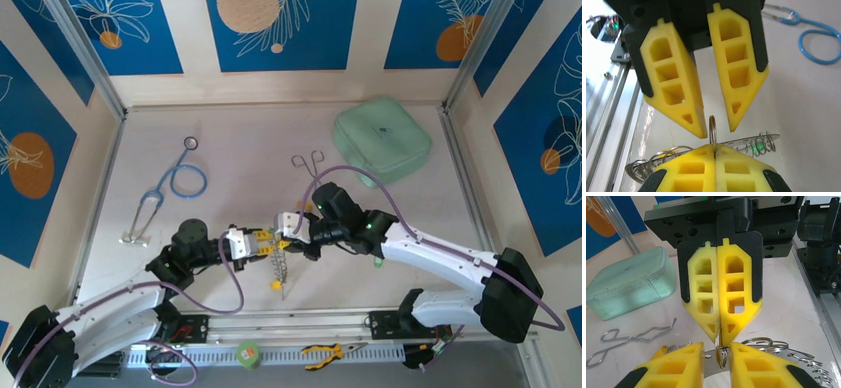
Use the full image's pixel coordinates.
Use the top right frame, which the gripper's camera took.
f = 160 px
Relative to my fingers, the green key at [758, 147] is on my right.
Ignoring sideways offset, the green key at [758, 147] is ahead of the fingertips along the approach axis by 12.5 cm.
